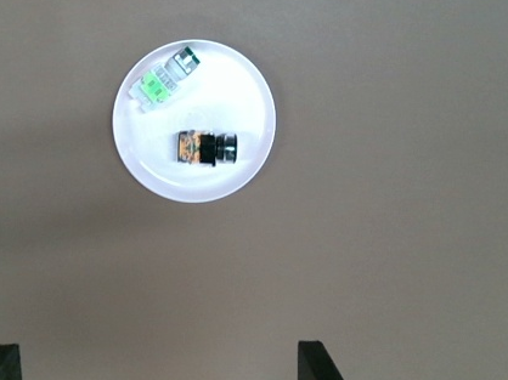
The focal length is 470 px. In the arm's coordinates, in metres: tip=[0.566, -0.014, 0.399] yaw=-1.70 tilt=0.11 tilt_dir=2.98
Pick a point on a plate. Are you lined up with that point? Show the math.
Plate: pixel (226, 98)
Where the gripper would land: (177, 156)
Offset right in the image: about 0.057 m
Offset up in the image: about 0.063 m
Image right, in the arm's axes = (cos(yaw), sin(yaw)) = (cos(-1.70), sin(-1.70)) = (-0.129, -0.992)
Image up, in the arm's axes = (-sin(yaw), cos(yaw)) = (0.992, -0.129)
Move = offset right * image right + offset up * image up = 0.057 * (-0.129, -0.992) + 0.063 * (0.992, -0.129) = (0.055, -0.065) m
New position = tip + move = (0.566, -0.014) + (0.055, -0.065) = (0.621, -0.079) m
Distance to move = sqrt(0.055^2 + (-0.065)^2) = 0.085 m
Lined up (within 0.02 m)? 0.085 >= 0.02, so no
